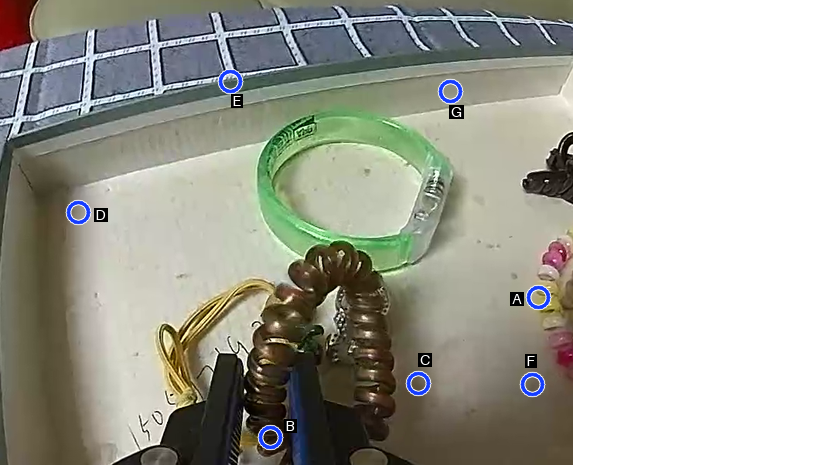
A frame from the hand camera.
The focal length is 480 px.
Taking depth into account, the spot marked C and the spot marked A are 2.3 inches apart.
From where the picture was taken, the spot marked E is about 7.2 inches away.
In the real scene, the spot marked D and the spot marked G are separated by 6.9 inches, point to point.
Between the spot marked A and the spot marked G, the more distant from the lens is the spot marked G.
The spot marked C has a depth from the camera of 5.5 inches.
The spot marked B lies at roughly 4.6 inches from the camera.
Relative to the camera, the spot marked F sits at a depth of 5.5 inches.
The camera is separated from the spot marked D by 7.0 inches.
